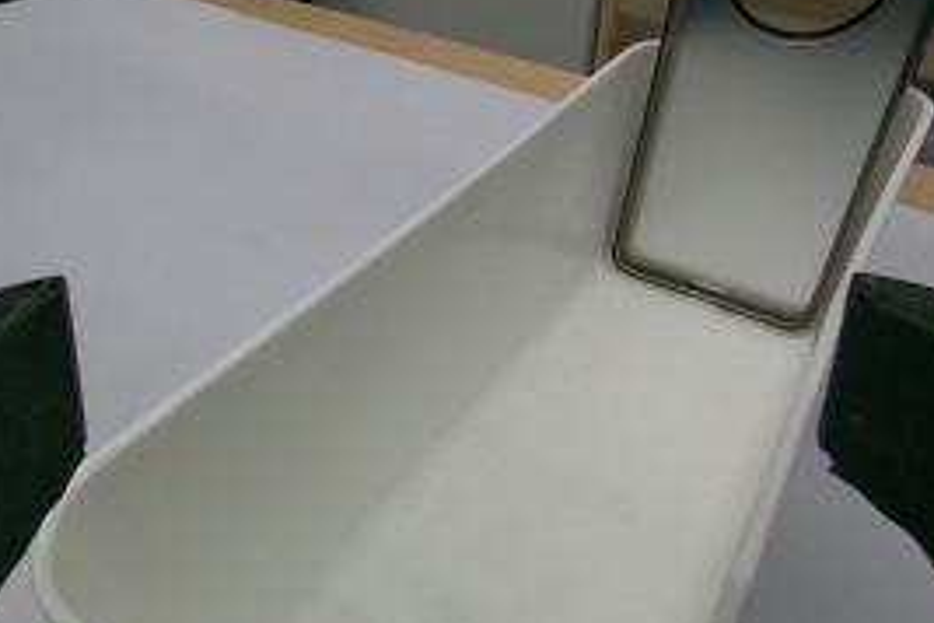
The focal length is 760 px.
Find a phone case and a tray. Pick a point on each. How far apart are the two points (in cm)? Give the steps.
Phone case: at (774, 131), depth ≈ 27.8 cm
Tray: at (480, 411), depth ≈ 25.7 cm
Gap across the image ≈ 14.8 cm
Depth gap = 27.8 − 25.7 = 2.1 cm
Distance = √(gap across the image² + depth gap²) = √(14.8² + 2.1²) = 14.9 cm
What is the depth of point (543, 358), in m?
0.280
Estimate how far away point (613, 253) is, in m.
0.323
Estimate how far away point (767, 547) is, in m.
0.219
